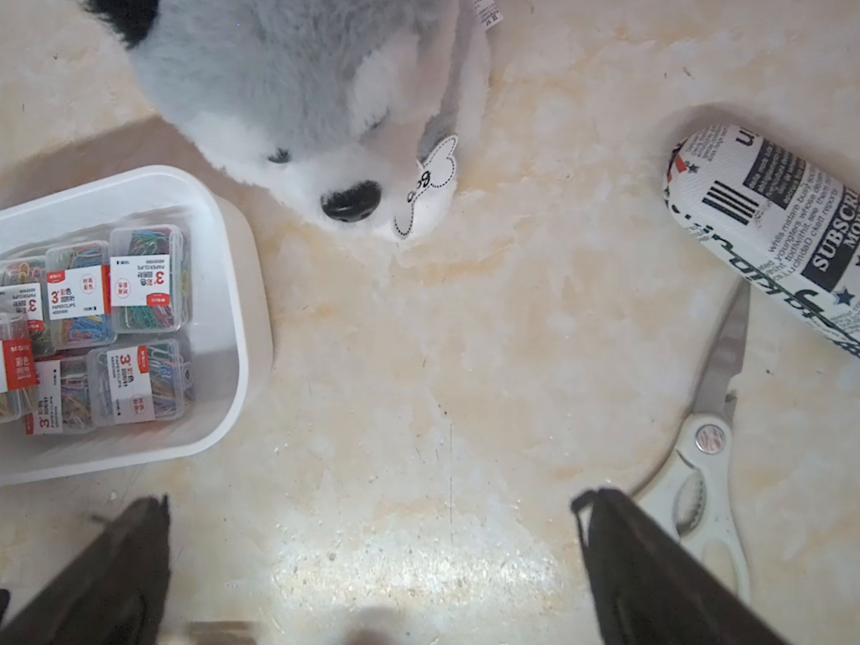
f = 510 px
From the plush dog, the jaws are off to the right as seen in the photo.
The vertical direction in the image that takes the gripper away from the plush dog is down.
